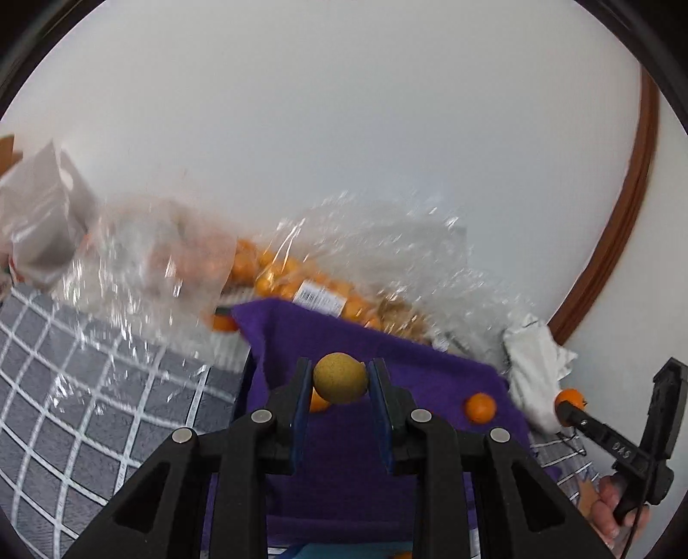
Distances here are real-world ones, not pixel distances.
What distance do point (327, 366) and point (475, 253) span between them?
0.412 m

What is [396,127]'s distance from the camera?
0.996 feet

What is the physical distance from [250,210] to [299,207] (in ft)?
0.232

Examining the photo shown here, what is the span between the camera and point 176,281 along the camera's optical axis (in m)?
0.210

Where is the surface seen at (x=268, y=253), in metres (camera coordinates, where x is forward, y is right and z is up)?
(0.315, -0.087, 0.056)

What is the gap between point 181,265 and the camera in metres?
0.218

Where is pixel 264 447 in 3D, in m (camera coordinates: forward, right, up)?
(0.068, -0.022, -0.044)

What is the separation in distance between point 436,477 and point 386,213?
0.328 meters

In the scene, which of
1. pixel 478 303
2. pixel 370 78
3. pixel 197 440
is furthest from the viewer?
pixel 478 303

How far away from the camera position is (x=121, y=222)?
7.43 inches

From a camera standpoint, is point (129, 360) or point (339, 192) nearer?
point (129, 360)

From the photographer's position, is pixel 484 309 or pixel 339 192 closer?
pixel 339 192

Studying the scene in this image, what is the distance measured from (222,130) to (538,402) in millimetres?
605

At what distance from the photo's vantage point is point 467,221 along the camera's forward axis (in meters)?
0.390

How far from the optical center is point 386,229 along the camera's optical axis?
0.348m

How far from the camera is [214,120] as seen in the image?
270 millimetres

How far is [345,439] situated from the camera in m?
0.200
